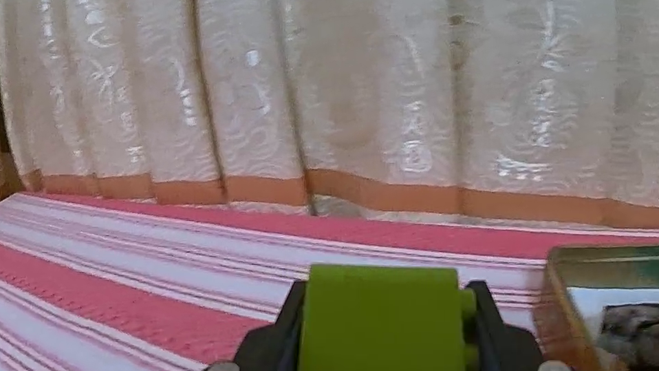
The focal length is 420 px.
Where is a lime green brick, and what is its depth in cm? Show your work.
Location: (383, 329)
Edge pixels: (302, 325), (462, 330)
Apparent size = sqrt((462 - 302)**2 + (330 - 325)**2) = 160 px
Actual size ~ 3.7 cm
Distance from the camera = focal length * actual size / apparent size = 420 * 3.7 / 160 = 9.7 cm
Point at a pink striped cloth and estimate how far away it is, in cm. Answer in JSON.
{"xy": [50, 301], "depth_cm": 25.7}
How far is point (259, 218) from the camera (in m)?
0.42
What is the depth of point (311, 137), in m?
0.43
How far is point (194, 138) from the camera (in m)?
0.40
